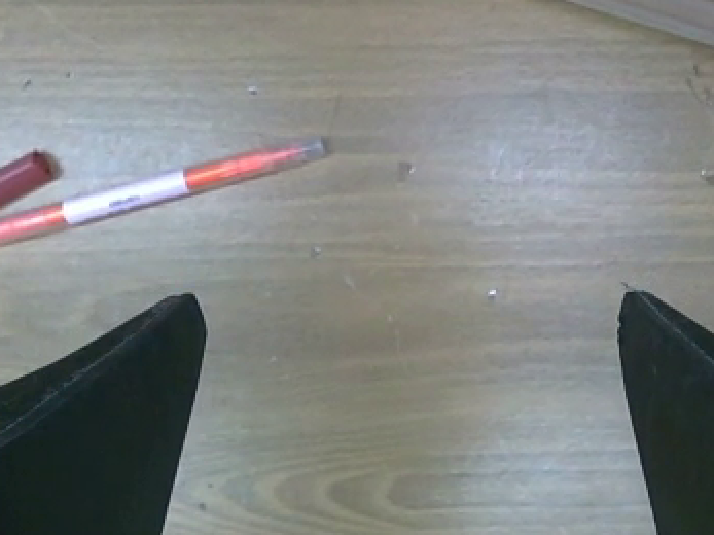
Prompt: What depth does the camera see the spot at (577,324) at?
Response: Approximately 31.3 centimeters.

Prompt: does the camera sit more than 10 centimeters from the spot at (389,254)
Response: Yes.

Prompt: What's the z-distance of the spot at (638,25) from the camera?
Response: Close to 30.4 centimeters.

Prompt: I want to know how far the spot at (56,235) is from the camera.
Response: Approximately 33.1 centimeters.

